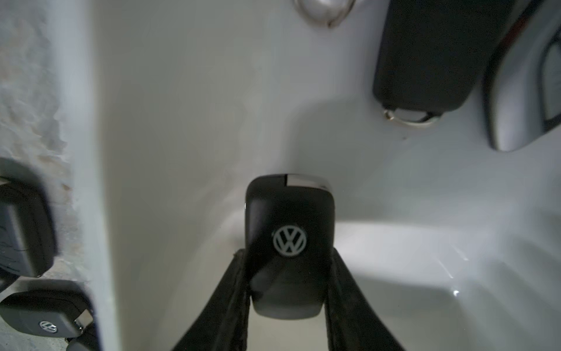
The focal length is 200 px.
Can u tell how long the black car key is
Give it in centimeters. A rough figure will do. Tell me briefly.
The longest side of the black car key is approximately 6 centimeters.
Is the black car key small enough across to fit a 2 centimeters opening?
no
